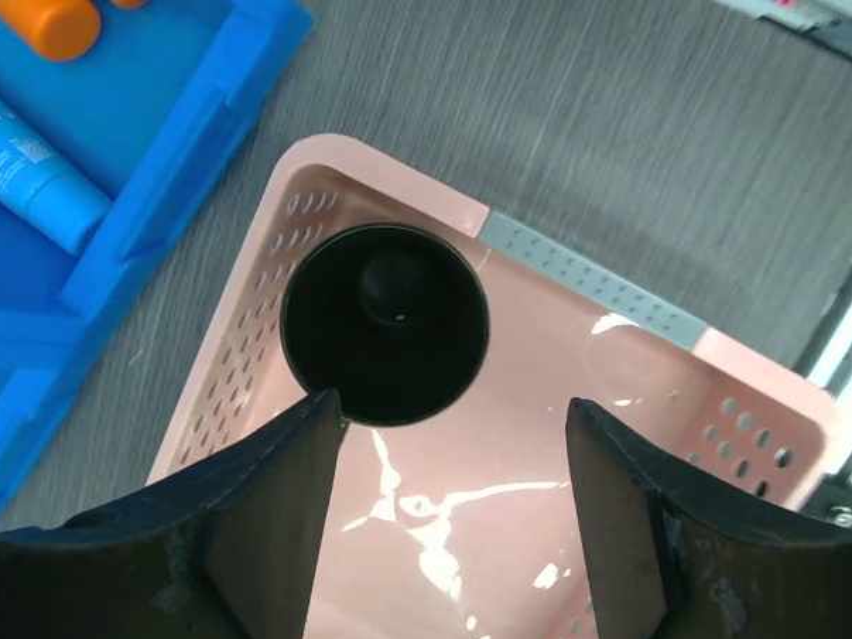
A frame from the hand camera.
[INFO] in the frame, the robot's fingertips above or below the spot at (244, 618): above
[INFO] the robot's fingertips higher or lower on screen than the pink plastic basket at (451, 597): higher
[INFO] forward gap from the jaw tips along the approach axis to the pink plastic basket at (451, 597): 2 cm
